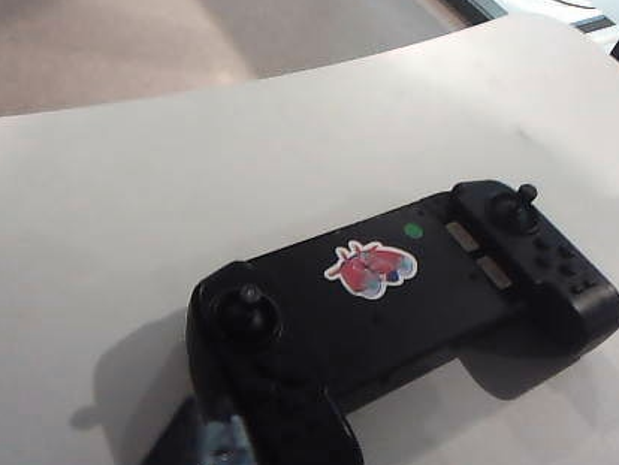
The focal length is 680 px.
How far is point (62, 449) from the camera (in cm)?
28.6
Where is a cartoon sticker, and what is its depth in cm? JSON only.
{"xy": [371, 266], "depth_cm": 35.2}
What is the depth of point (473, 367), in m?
0.357
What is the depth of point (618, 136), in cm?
52.6
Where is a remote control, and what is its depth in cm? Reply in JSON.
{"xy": [308, 329], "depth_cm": 31.4}
